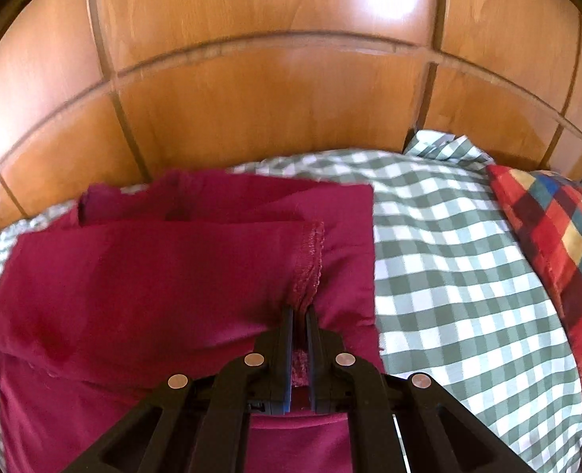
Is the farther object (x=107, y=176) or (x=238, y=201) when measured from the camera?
(x=107, y=176)

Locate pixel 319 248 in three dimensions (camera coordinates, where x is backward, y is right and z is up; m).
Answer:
(-0.136, 0.016, -0.007)

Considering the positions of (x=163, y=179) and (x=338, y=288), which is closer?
(x=338, y=288)

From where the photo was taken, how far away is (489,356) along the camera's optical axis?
11.7 cm

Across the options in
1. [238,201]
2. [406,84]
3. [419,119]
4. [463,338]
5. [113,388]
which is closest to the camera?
[113,388]

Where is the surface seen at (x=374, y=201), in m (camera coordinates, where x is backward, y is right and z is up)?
(-0.205, 0.073, 0.031)

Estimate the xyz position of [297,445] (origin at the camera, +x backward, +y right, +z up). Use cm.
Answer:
(-9.0, 0.2, -10.4)

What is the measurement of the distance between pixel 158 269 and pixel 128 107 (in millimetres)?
230

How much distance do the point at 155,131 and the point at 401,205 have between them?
0.290m

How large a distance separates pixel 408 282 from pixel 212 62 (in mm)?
278

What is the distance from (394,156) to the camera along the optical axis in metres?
0.243

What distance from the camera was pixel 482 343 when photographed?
0.405 ft

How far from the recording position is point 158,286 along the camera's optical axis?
123 mm

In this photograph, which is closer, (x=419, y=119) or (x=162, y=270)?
(x=162, y=270)

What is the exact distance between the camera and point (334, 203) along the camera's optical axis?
168 mm

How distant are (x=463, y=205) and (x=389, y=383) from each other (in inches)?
7.59

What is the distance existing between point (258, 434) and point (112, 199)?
261 millimetres

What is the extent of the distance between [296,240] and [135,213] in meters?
0.157

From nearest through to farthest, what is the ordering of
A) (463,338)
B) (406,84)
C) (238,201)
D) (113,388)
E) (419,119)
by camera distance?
(113,388), (463,338), (238,201), (406,84), (419,119)

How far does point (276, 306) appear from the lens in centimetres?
11.9

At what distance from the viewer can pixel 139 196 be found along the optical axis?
210mm

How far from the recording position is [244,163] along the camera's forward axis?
0.306 meters

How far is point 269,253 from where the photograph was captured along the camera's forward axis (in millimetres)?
133
